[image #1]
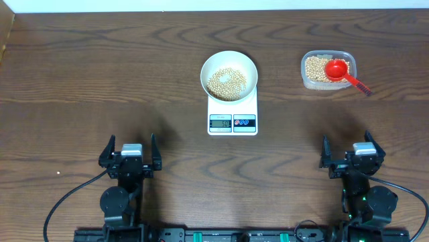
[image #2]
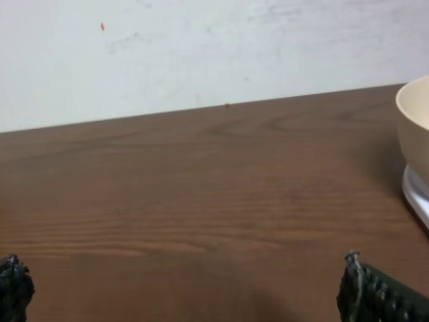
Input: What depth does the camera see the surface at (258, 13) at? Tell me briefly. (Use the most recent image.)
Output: Roughly 0.527 metres from the viewpoint.
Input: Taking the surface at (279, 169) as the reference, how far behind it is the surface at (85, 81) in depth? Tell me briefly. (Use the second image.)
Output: 0.163 metres farther.
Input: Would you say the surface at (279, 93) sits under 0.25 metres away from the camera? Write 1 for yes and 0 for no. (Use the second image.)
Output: 0
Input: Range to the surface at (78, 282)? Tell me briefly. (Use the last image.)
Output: Roughly 0.300 metres.
